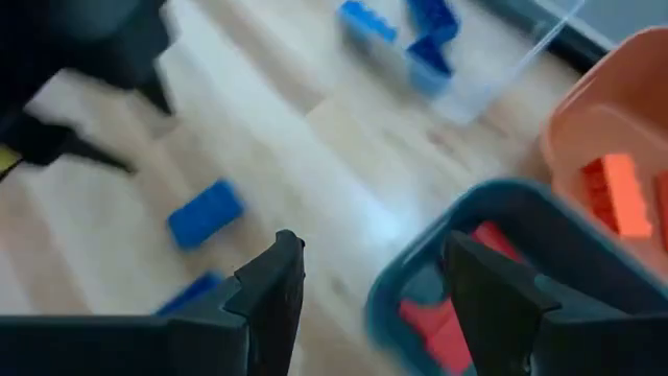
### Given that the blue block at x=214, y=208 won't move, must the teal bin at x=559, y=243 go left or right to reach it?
left

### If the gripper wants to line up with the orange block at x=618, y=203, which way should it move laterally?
right

